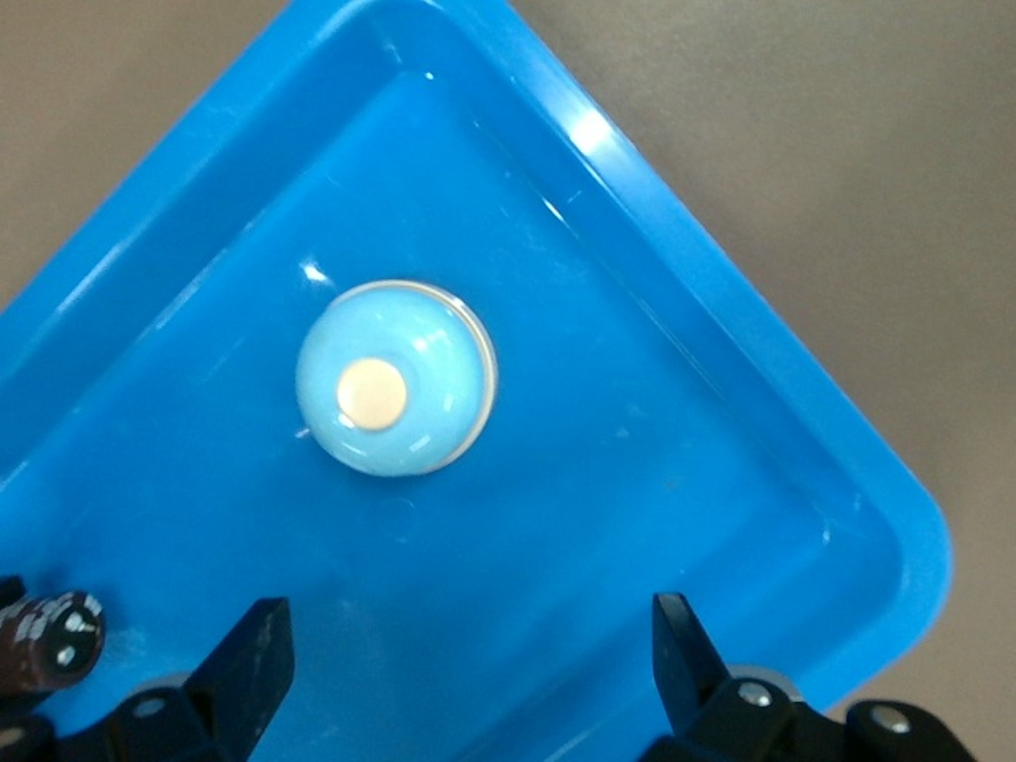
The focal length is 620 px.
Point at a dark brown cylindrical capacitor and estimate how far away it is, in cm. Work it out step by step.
Position in the image: (51, 635)
Edge pixels: (45, 598), (55, 690)
Apparent span = √((55 − 45)² + (690 − 598)²) = 93 px
Real span ≈ 3.1 cm
Distance from the camera = focal length × real span / apparent span = 620 × 3.1 / 93 = 20.7 cm
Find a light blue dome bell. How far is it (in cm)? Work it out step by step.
Position in the image: (397, 365)
Edge pixels: (297, 378), (496, 378)
Apparent span = 496 − 297 = 199 px
Real span ≈ 6.1 cm
Distance from the camera = focal length × real span / apparent span = 620 × 6.1 / 199 = 19.0 cm
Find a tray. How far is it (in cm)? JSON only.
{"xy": [669, 445], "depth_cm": 21.1}
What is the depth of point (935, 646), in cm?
22.0
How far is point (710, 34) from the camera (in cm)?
19.5
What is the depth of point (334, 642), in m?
0.228
